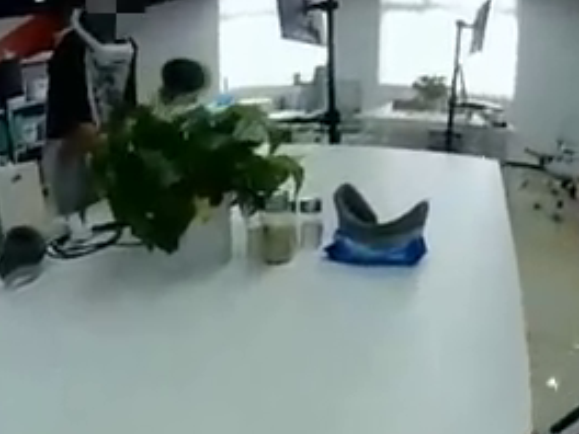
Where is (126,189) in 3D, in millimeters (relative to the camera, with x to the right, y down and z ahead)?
(-278, -58, 763)

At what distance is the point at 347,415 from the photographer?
44.7cm

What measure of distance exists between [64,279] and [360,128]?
3.24 metres

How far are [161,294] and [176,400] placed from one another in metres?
0.29

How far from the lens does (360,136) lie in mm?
3837

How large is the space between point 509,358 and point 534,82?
5.30 metres

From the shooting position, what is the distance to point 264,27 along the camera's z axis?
584.6 centimetres

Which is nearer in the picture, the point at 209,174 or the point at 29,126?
the point at 209,174

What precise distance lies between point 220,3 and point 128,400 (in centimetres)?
648.2

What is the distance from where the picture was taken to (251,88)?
238.78 inches

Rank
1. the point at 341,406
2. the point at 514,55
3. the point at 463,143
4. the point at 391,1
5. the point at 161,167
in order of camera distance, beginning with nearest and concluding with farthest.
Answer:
the point at 341,406 < the point at 161,167 < the point at 463,143 < the point at 514,55 < the point at 391,1

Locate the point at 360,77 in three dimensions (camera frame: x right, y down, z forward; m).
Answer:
(0.828, -1.780, 5.633)

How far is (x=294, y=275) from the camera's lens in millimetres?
787

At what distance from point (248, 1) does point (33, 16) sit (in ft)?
9.58

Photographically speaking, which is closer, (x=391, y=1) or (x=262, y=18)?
(x=391, y=1)

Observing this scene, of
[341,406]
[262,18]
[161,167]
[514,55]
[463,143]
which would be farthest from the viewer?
[262,18]

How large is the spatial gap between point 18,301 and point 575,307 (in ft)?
8.21

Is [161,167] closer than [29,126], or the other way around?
[161,167]

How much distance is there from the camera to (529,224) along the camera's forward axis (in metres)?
3.41

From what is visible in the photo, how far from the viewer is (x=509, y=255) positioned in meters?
0.83

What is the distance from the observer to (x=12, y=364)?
1.908ft

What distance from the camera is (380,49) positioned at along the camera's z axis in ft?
18.04

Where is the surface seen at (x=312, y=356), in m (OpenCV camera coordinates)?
(0.027, 0.171, 0.554)
